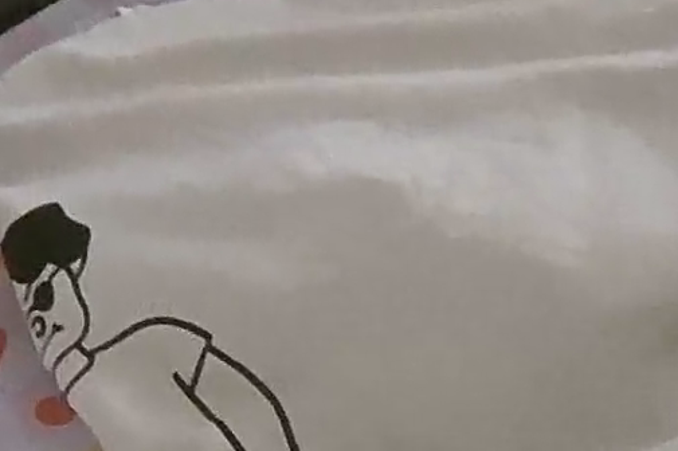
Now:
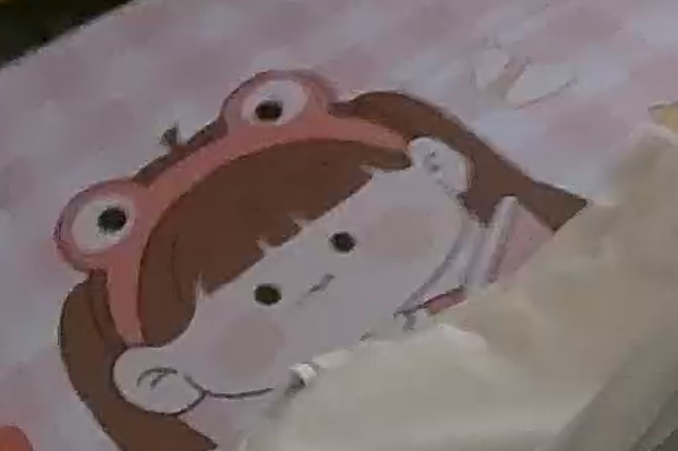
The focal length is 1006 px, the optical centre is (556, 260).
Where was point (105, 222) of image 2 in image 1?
hidden
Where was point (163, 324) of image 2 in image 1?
hidden
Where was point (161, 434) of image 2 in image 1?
hidden
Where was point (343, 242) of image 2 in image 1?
hidden
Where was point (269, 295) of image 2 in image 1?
hidden
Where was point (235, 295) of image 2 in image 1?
hidden
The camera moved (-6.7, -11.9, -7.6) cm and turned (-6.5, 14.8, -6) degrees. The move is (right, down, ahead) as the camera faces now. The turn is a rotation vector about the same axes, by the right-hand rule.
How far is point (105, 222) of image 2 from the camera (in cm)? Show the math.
Match in image 1: hidden, so can't triangulate
Estimated depth ≈ 37.9 cm
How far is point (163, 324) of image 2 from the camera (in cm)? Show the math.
Match in image 1: hidden, so can't triangulate
Estimated depth ≈ 35.0 cm
